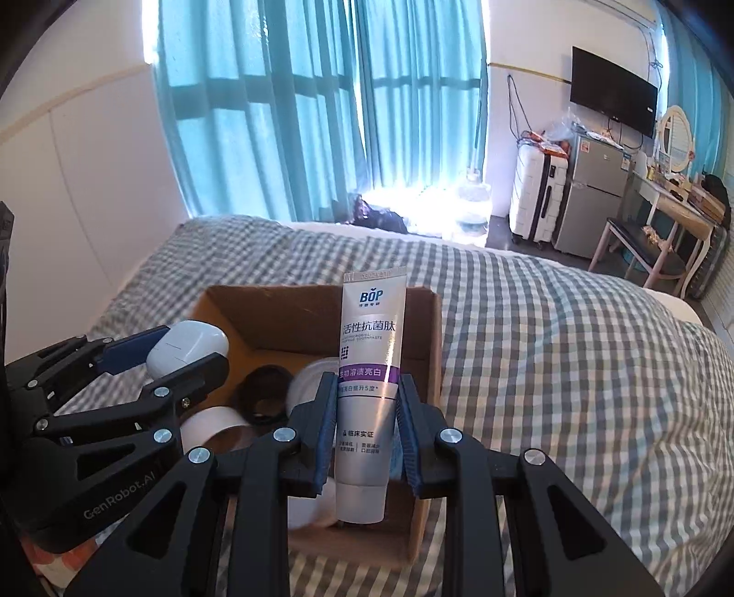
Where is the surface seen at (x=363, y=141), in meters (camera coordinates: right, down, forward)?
(-0.026, -1.274, 1.899)

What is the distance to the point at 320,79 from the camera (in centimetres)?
119.0

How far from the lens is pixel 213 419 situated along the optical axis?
0.645ft

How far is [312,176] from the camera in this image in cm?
142.9

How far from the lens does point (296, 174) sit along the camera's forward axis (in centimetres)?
128.6

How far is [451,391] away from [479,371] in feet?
0.11

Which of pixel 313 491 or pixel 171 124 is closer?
pixel 313 491

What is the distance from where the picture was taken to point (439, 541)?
6.71 inches

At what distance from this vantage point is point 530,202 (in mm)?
1418

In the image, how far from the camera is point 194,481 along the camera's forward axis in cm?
5.2

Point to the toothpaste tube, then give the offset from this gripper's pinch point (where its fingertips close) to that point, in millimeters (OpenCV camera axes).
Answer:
[372,363], offset (1, -14, -14)

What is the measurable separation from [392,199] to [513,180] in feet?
3.02

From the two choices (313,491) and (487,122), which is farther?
(487,122)

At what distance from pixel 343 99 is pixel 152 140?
1449mm

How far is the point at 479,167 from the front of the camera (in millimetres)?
1807

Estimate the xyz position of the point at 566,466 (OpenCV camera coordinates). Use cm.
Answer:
(16.4, 13.0, 16.3)

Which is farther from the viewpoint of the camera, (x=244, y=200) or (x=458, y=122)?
(x=458, y=122)

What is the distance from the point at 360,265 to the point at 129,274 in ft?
2.15
